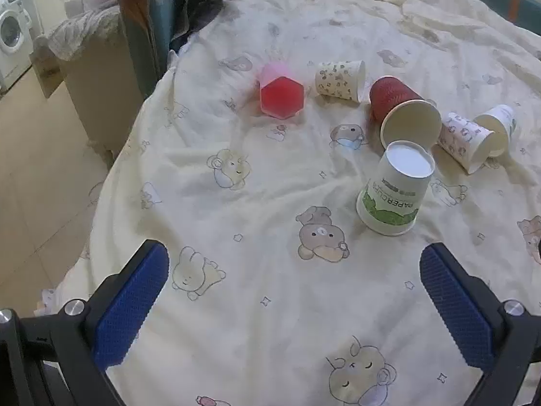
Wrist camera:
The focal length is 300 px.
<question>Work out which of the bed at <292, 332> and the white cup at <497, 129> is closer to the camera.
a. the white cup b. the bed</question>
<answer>b. the bed</answer>
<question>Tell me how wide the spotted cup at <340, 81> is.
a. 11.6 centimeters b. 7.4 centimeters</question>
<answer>b. 7.4 centimeters</answer>
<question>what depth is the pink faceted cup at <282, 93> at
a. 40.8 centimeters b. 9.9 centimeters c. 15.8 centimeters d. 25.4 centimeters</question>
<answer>a. 40.8 centimeters</answer>
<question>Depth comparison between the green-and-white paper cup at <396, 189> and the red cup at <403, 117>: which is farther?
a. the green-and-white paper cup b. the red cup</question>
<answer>b. the red cup</answer>
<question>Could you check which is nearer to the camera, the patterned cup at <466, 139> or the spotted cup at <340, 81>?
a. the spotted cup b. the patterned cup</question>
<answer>b. the patterned cup</answer>
